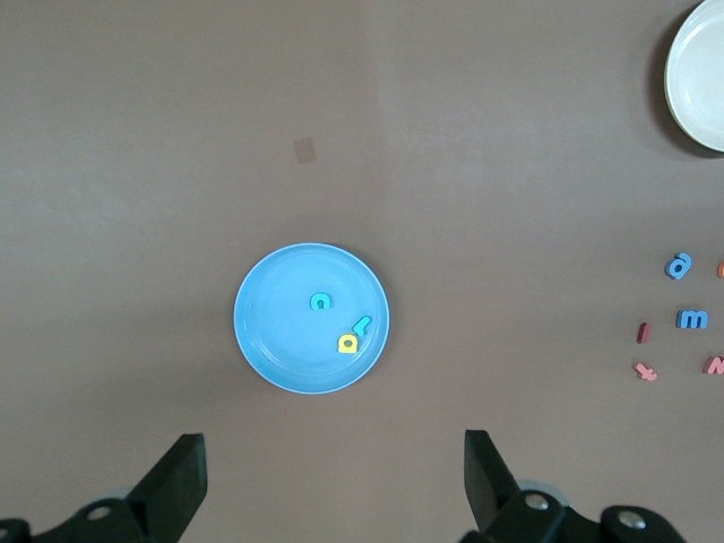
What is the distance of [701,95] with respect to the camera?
1.797ft

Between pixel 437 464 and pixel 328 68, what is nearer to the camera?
pixel 328 68

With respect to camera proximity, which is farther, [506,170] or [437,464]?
[437,464]

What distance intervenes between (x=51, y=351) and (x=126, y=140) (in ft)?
0.97

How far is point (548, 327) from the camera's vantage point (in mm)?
594

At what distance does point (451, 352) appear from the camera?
0.59m

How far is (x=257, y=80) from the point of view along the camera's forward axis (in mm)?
539

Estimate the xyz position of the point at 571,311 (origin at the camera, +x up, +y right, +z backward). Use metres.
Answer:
(-0.048, 0.280, -0.592)

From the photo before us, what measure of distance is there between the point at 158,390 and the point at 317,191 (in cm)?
34.3

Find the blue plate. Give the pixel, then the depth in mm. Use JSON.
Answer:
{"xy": [283, 339], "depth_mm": 580}

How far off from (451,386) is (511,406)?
91 millimetres

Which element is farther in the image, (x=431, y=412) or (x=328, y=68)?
(x=431, y=412)

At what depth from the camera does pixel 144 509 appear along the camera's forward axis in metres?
0.11

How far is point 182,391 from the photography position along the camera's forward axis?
0.59 metres

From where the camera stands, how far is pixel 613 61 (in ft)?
1.80

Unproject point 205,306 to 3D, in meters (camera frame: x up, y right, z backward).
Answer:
(-0.039, -0.211, -0.576)

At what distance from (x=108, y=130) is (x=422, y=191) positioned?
1.317ft

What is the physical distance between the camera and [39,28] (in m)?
0.52
